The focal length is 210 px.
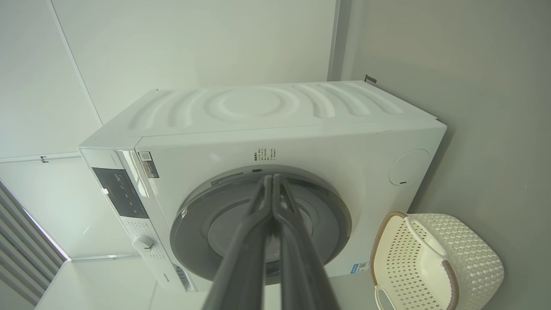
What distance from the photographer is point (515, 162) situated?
11.04 inches

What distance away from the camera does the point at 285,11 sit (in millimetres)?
767

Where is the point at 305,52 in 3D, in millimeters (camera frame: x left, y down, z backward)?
(-121, -402, -844)

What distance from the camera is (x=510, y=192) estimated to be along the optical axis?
290mm

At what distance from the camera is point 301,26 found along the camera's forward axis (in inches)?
31.15

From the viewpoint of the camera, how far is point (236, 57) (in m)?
0.836

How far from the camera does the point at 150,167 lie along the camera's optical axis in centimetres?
34.7

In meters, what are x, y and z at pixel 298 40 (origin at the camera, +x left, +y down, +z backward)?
(-0.092, -0.431, -0.813)

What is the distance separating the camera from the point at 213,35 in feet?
2.582

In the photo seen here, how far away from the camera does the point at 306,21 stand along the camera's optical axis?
785 millimetres

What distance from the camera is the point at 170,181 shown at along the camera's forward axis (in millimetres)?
362

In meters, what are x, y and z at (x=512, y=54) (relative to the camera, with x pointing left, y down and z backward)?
(-0.324, -0.134, -0.272)
